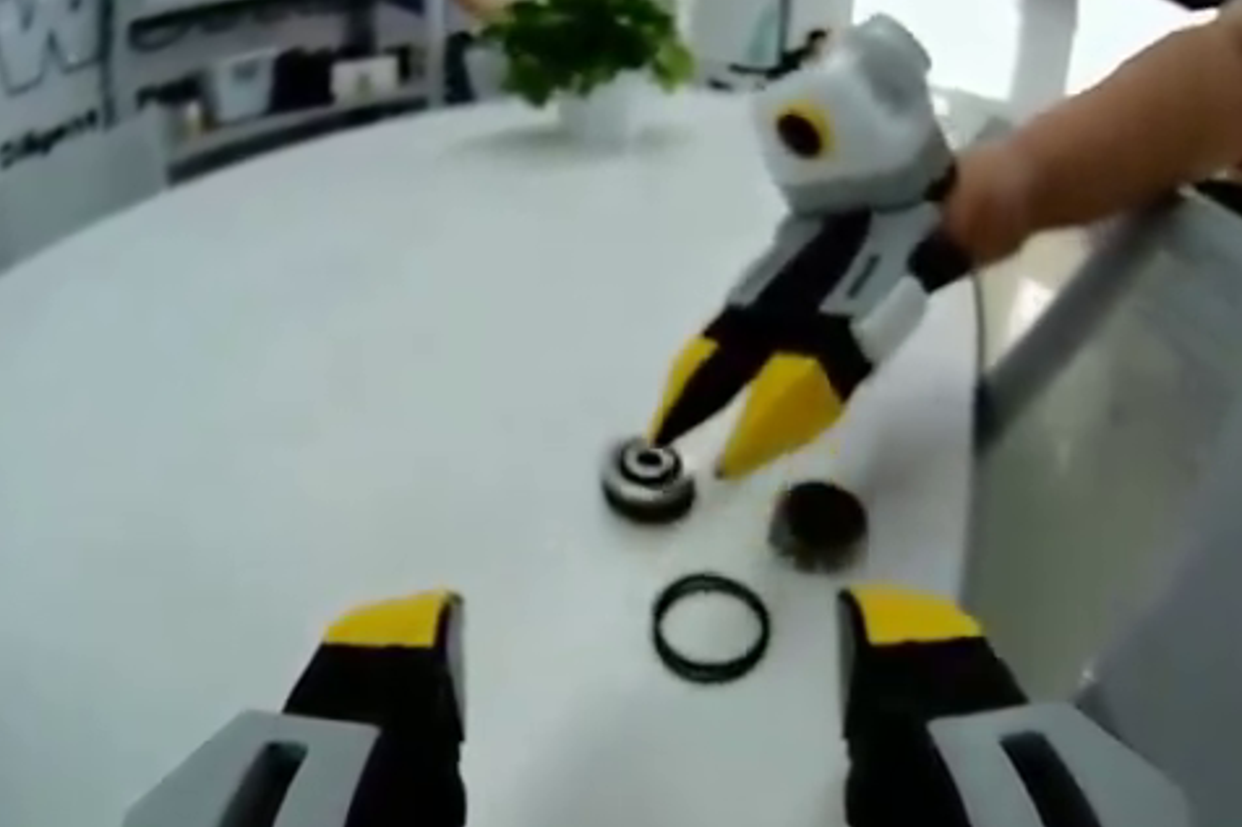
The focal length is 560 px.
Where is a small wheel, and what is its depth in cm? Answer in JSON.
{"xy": [648, 481], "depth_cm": 23.2}
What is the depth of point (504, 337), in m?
0.360
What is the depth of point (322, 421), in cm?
27.4
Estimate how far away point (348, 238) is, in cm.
50.4
